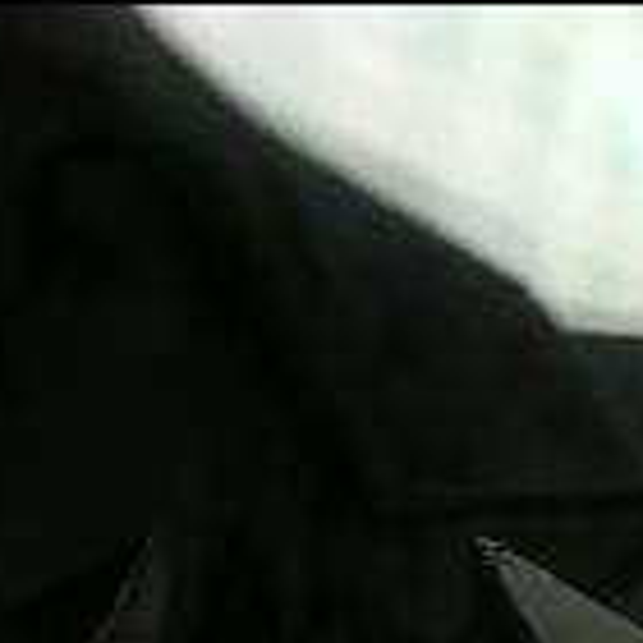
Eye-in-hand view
In three-dimensional space, how far apart are point <603, 300> and point <461, 176>? Tell me briefly. It's about 130 mm.
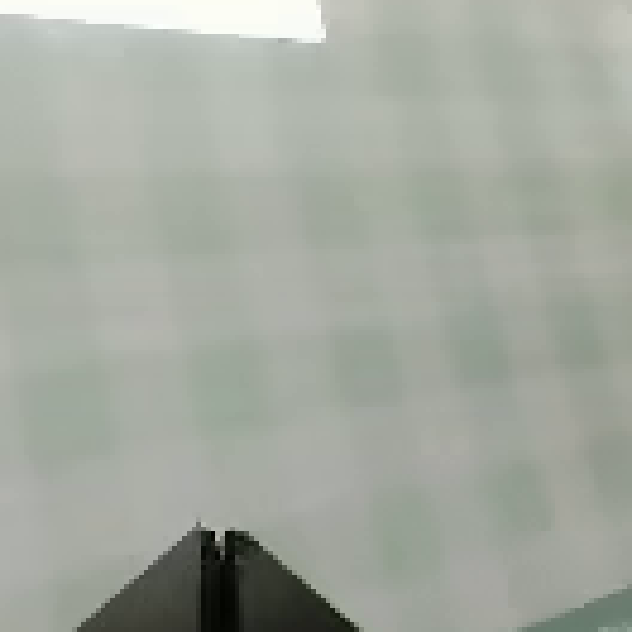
In three-dimensional space, how far apart are point <141, 31> and point <514, 83>? Tell me briefly. It's about 240 mm.
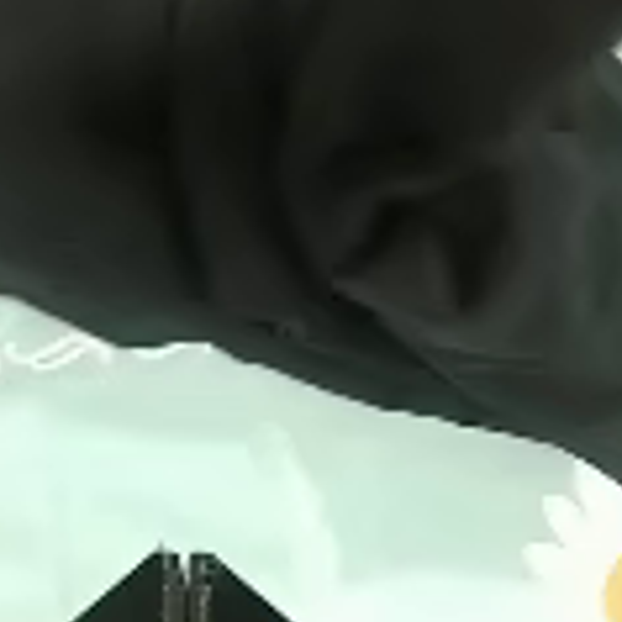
In three-dimensional space, how far apart are point <134, 450> and point <234, 324>? Tell me briefly. It's about 50 mm.
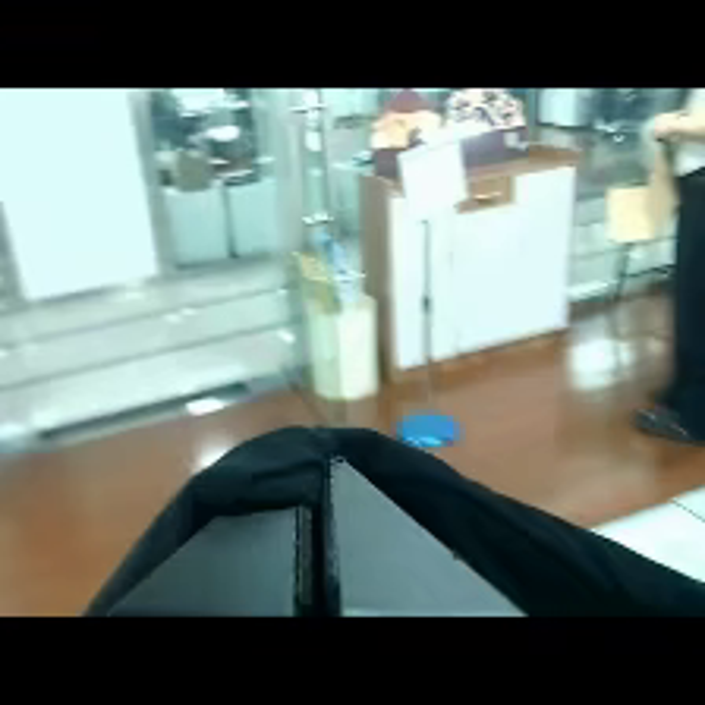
In three-dimensional space, how far apart are point <133, 527> and point <473, 470>? Tell me briefly. It's about 937 mm.
